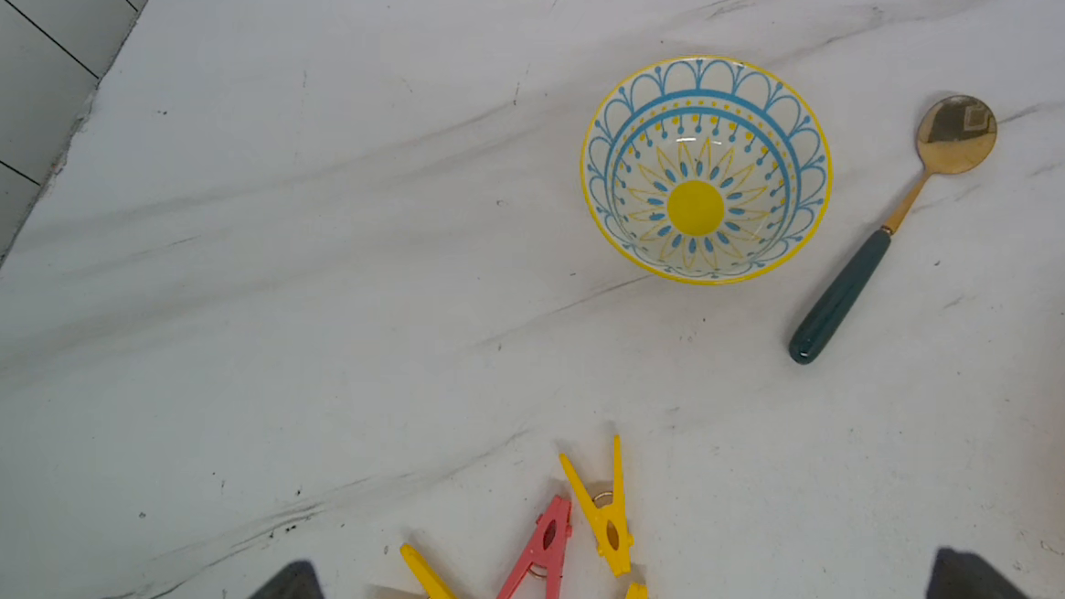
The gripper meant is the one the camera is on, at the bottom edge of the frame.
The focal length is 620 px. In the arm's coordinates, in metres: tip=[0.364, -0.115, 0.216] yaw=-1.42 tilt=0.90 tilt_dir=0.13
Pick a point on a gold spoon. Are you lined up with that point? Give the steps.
Gold spoon: pixel (960, 129)
Spot straight below the gripper: (596, 550)
Error right in the picture ≈ 0.203 m
Error up in the picture ≈ 0.198 m
Picture right, in the arm's axes = (cos(yaw), sin(yaw)) = (cos(-1.42), sin(-1.42)) = (0.150, -0.989)
Picture up, in the arm's axes = (-sin(yaw), cos(yaw)) = (0.989, 0.150)
Move = error right * picture right + error up * picture up = 0.203 * (0.150, -0.989) + 0.198 * (0.989, 0.150) = (0.226, -0.171) m
Target = tip + move = (0.364, -0.115) + (0.226, -0.171) = (0.590, -0.286) m
Length of the move = sqrt(0.226^2 + (-0.171)^2) = 0.283 m
Lined up (within 0.02 m)? 0.283 >= 0.02, so no
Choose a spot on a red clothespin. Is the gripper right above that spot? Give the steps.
Red clothespin: pixel (545, 552)
Spot straight below the gripper: (596, 550)
Error right in the picture ≈ -0.022 m
Error up in the picture ≈ -0.001 m
Picture right, in the arm's axes = (cos(yaw), sin(yaw)) = (cos(-1.42), sin(-1.42)) = (0.150, -0.989)
Picture up, in the arm's axes = (-sin(yaw), cos(yaw)) = (0.989, 0.150)
Move = error right * picture right + error up * picture up = -0.022 * (0.150, -0.989) + (-0.001) * (0.989, 0.150) = (-0.004, 0.022) m
Target = tip + move = (0.364, -0.115) + (-0.004, 0.022) = (0.360, -0.093) m
Length of the move = sqrt((-0.004)^2 + 0.022^2) = 0.022 m
Lined up (within 0.02 m)? 0.022 >= 0.02, so no
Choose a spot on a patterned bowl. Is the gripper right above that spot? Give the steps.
Patterned bowl: pixel (704, 164)
Spot straight below the gripper: (596, 550)
Error right in the picture ≈ 0.060 m
Error up in the picture ≈ 0.182 m
Picture right, in the arm's axes = (cos(yaw), sin(yaw)) = (cos(-1.42), sin(-1.42)) = (0.150, -0.989)
Picture up, in the arm's axes = (-sin(yaw), cos(yaw)) = (0.989, 0.150)
Move = error right * picture right + error up * picture up = 0.060 * (0.150, -0.989) + 0.182 * (0.989, 0.150) = (0.189, -0.032) m
Target = tip + move = (0.364, -0.115) + (0.189, -0.032) = (0.553, -0.147) m
Length of the move = sqrt(0.189^2 + (-0.032)^2) = 0.192 m
Lined up (within 0.02 m)? 0.192 >= 0.02, so no
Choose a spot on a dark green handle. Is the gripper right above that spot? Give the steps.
Dark green handle: pixel (844, 289)
Spot straight below the gripper: (596, 550)
Error right in the picture ≈ 0.125 m
Error up in the picture ≈ 0.111 m
Picture right, in the arm's axes = (cos(yaw), sin(yaw)) = (cos(-1.42), sin(-1.42)) = (0.150, -0.989)
Picture up, in the arm's axes = (-sin(yaw), cos(yaw)) = (0.989, 0.150)
Move = error right * picture right + error up * picture up = 0.125 * (0.150, -0.989) + 0.111 * (0.989, 0.150) = (0.129, -0.107) m
Target = tip + move = (0.364, -0.115) + (0.129, -0.107) = (0.493, -0.222) m
Length of the move = sqrt(0.129^2 + (-0.107)^2) = 0.168 m
Lined up (within 0.02 m)? 0.168 >= 0.02, so no
